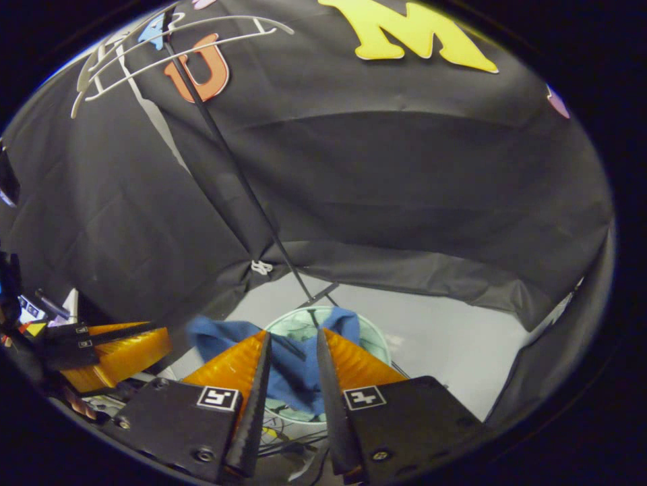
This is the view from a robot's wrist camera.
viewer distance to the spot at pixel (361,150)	54 centimetres
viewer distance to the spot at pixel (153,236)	72 centimetres
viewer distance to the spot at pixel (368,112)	43 centimetres
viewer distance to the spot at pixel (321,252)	106 centimetres
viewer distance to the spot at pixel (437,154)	47 centimetres
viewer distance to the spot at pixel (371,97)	39 centimetres
